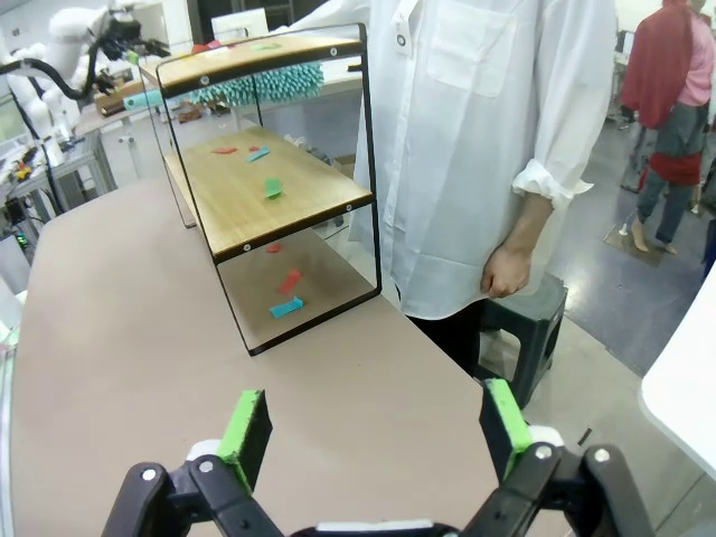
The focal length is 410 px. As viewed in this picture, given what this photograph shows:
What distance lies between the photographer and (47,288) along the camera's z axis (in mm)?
658

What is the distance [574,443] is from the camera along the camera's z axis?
1134 mm

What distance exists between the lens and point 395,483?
35.9 cm

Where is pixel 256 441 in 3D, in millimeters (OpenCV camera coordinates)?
(-31, 50, 113)

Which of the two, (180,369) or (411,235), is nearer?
(180,369)

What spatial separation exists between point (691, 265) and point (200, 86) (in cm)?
252.7

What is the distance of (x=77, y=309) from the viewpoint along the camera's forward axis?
59.8 cm

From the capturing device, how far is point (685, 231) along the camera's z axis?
6.637 ft

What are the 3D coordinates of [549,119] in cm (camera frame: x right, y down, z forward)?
(25.9, -21.6, 47.8)

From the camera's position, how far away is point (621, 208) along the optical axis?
2.283 m

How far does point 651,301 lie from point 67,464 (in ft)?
7.116

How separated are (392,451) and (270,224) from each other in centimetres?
27.6

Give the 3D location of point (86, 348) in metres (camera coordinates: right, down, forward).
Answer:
(-0.426, 0.111, 0.524)

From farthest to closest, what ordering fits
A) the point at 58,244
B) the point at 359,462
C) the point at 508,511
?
the point at 58,244 > the point at 359,462 > the point at 508,511

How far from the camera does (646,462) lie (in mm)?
1012

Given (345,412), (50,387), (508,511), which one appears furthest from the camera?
(50,387)

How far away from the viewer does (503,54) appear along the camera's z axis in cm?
46.5

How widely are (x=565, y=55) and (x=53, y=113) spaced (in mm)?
2851

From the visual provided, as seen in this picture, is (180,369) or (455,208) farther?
(455,208)

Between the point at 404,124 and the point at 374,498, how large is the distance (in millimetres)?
528

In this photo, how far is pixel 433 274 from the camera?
698 millimetres

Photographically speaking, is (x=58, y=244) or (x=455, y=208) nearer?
(x=455, y=208)

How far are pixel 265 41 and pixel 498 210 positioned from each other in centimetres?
41.2
